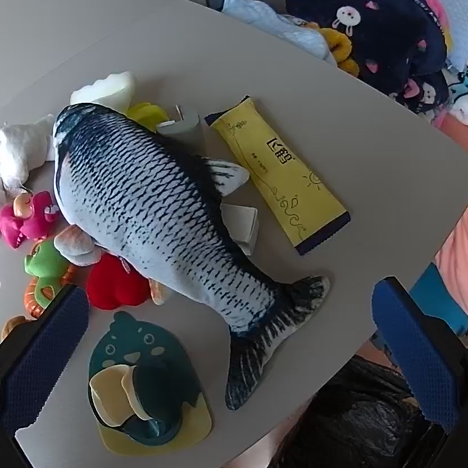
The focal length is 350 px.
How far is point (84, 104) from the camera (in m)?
0.265
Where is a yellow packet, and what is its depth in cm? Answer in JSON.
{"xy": [303, 203], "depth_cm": 25.1}
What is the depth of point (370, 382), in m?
0.664
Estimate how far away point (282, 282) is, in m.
0.232
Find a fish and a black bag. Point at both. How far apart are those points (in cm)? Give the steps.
Fish: pixel (146, 198), depth ~ 20.0 cm
Black bag: pixel (356, 452), depth ~ 63.5 cm
Gap in the image plane ~ 76.0 cm
Depth gap = 63.5 - 20.0 = 43.5 cm
Total distance = sqrt(gap in the image plane**2 + depth gap**2) = sqrt(76.0**2 + 43.5**2) = 87.6 cm
